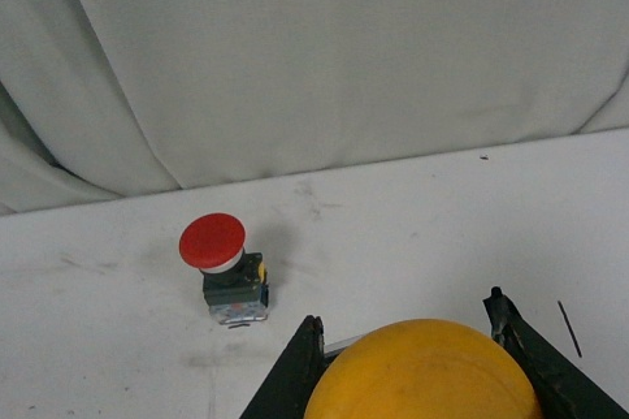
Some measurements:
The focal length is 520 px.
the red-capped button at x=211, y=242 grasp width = 3.7 cm.
